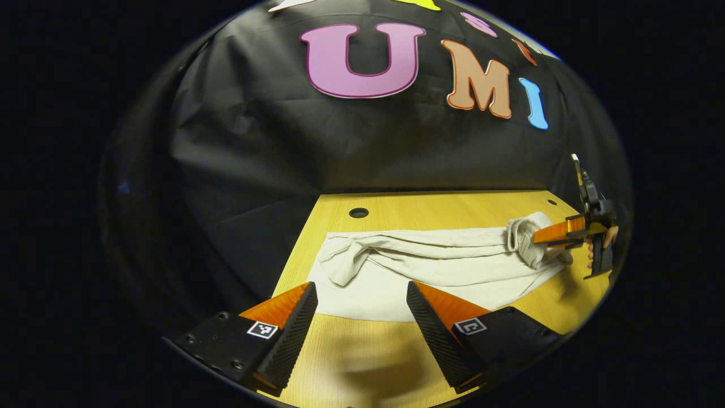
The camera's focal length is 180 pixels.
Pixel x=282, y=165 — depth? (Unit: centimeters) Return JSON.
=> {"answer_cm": 46.9}
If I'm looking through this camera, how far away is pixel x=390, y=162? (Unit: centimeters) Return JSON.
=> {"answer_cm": 51.9}
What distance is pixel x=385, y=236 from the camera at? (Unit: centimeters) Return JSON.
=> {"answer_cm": 37.2}
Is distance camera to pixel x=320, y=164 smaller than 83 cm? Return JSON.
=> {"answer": true}
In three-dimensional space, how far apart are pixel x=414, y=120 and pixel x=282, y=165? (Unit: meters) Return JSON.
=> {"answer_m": 0.396}
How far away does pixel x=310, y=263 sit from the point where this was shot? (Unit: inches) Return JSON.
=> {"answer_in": 13.3}
